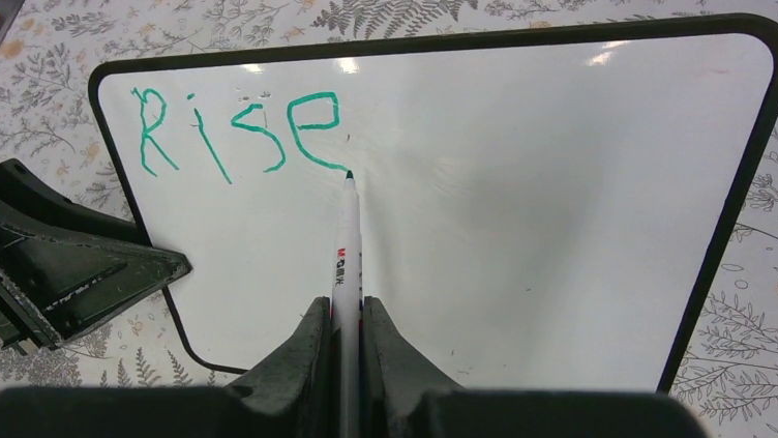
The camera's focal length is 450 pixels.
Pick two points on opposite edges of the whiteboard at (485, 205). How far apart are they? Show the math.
Actual size ≈ 29.5 cm
Endpoints: (130, 200), (737, 210)
Apparent size = √((737 − 130)² + (210 − 200)²) = 607 px
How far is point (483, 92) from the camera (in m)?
0.179
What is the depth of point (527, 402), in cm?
3.6
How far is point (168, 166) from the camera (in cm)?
24.3
